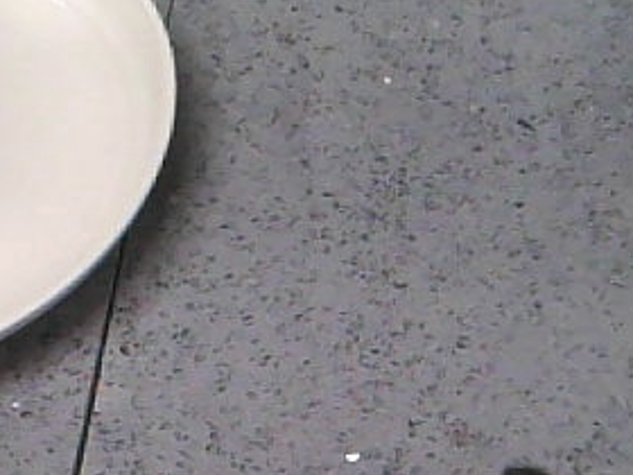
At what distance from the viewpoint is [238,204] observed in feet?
1.082

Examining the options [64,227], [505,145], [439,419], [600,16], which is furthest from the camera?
[600,16]

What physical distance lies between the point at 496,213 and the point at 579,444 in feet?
0.247

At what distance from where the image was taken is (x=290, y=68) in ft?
1.198

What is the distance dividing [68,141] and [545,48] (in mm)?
158

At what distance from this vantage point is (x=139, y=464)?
10.94 inches

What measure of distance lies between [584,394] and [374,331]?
5.6 cm

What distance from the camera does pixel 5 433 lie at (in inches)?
11.08

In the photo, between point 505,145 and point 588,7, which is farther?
point 588,7

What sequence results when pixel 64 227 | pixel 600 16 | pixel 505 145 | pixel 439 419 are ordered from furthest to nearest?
1. pixel 600 16
2. pixel 505 145
3. pixel 64 227
4. pixel 439 419

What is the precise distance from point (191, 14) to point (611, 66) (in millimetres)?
140

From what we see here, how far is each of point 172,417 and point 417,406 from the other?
0.064 meters

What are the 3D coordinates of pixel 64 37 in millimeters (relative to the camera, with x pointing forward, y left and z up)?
(361, 83, 66)

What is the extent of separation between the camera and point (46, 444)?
0.920 ft

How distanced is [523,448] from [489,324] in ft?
0.123

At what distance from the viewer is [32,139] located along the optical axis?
0.339 metres

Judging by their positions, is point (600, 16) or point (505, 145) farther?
point (600, 16)

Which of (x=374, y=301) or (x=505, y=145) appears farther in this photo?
(x=505, y=145)

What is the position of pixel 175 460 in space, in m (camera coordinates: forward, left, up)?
(0.279, 0.036, -0.057)

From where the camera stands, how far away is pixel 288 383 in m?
0.294

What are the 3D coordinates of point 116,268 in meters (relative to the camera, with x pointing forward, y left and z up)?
(0.315, 0.058, -0.009)

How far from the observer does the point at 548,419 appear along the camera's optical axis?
0.953 ft

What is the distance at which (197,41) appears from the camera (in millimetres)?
372
